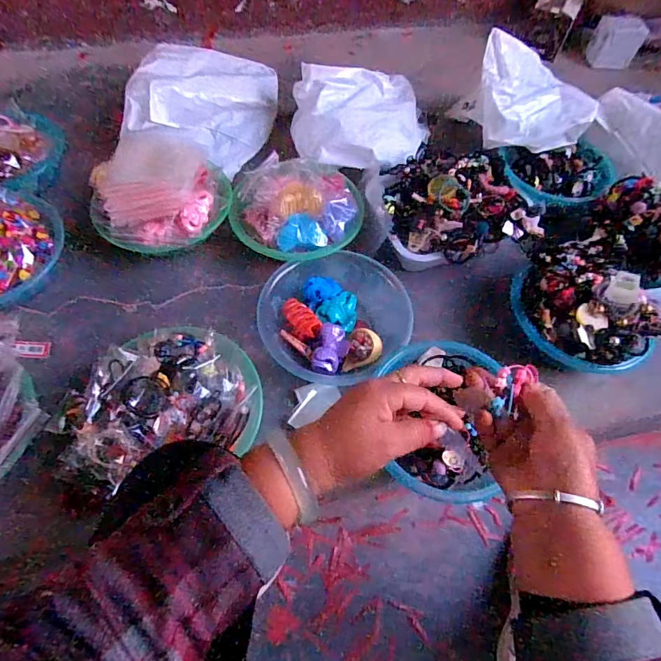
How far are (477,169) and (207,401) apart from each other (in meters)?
0.605

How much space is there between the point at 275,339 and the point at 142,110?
51.5 centimetres

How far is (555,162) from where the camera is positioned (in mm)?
861

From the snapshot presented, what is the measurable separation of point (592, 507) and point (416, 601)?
1.737 feet

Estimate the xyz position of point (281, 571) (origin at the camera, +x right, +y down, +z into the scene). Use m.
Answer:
(-0.082, 0.401, 0.708)

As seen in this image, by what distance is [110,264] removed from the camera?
741 mm

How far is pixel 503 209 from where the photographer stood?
0.743 m

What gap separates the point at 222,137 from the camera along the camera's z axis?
916 millimetres

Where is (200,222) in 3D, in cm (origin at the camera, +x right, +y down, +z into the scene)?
(-22.2, -18.4, 72.4)

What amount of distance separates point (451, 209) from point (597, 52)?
95.5 centimetres

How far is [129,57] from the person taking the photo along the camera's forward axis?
113.4cm

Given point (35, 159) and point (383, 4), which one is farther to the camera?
point (383, 4)

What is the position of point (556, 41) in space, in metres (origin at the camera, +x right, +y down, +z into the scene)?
(0.636, -0.813, 1.197)

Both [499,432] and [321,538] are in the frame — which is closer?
[499,432]

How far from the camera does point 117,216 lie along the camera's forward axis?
69.0 centimetres

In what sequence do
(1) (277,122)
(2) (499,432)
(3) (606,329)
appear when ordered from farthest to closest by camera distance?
(1) (277,122) > (3) (606,329) > (2) (499,432)

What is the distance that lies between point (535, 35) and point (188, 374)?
1329 mm

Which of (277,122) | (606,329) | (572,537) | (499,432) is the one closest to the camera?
(572,537)

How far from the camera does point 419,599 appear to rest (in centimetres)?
71.3

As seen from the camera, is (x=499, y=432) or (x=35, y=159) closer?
(x=499, y=432)

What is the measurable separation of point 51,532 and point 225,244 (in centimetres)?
48.2

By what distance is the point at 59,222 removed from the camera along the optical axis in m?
0.732

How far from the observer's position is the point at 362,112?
860 mm
